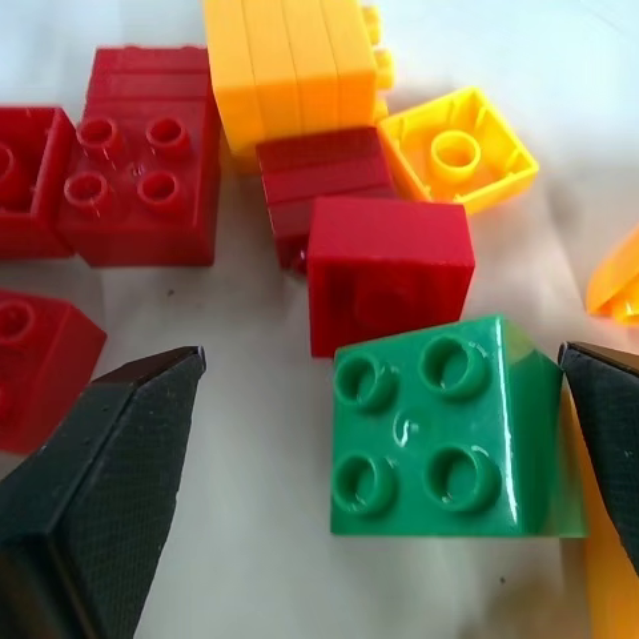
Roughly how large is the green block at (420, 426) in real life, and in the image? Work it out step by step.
Physical size ~ 4.0 cm
Opposite edges: (333, 426), (561, 426)
Apparent size = 561 - 333 = 228 px
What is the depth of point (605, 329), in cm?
12.6
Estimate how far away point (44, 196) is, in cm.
10.8
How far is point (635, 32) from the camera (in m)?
0.17
